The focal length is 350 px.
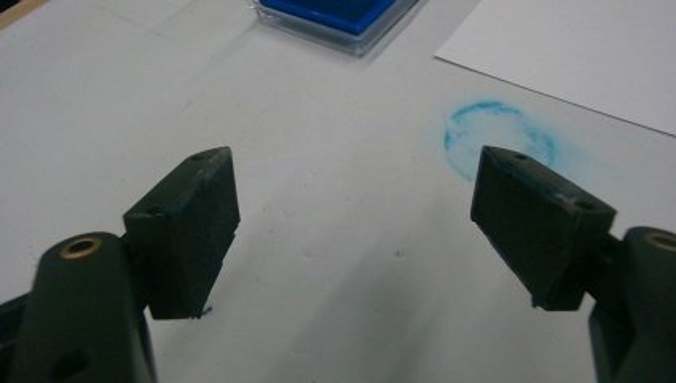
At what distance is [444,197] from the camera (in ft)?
0.477

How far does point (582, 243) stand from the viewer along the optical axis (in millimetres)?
74

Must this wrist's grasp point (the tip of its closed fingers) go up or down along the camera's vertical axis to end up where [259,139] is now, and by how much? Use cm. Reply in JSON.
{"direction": "up", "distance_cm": 2.2}

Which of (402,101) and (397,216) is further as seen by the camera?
(402,101)

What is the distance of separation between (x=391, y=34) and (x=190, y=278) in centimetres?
18.4

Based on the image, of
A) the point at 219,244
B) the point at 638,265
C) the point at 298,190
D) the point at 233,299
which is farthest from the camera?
the point at 298,190

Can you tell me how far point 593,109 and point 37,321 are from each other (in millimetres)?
200

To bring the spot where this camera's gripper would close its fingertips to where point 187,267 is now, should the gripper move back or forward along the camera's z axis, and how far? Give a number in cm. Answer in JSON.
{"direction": "back", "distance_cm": 3.1}

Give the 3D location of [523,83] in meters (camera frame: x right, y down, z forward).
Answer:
(0.092, -0.053, 0.170)

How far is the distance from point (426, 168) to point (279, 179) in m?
0.068

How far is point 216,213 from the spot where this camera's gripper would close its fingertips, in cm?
4.2

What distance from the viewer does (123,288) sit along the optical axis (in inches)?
2.38

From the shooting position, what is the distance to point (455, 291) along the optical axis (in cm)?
12.5

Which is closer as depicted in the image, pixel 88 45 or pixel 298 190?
pixel 298 190

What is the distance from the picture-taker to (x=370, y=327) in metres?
0.124

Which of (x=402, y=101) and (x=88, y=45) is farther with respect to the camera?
(x=88, y=45)

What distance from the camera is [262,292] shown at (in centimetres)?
13.7

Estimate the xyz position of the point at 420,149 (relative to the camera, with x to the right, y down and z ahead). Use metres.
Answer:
(0.038, -0.020, 0.160)

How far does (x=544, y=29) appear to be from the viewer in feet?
0.613

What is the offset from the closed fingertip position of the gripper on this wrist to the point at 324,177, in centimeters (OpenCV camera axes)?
(-1.1, -0.2, 5.3)

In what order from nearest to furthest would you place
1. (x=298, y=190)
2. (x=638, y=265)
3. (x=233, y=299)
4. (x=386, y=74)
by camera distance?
(x=638, y=265) < (x=233, y=299) < (x=298, y=190) < (x=386, y=74)

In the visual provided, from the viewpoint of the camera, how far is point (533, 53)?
17.9 centimetres

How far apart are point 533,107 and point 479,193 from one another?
3.33 inches

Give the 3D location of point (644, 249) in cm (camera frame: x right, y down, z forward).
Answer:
(6.0, 1.1, 6.7)

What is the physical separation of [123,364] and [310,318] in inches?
3.43

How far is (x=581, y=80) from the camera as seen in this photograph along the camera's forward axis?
0.541 ft
